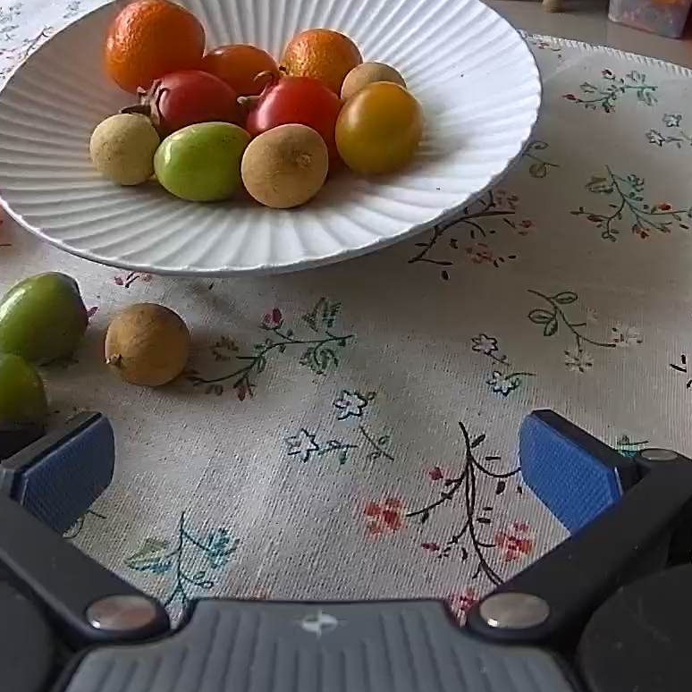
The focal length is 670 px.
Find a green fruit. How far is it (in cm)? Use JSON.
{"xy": [199, 162], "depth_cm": 20.9}
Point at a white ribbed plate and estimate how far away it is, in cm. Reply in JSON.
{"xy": [468, 65], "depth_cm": 24.4}
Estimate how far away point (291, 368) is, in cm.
18.9
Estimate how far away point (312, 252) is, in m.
0.171
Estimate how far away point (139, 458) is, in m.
0.175
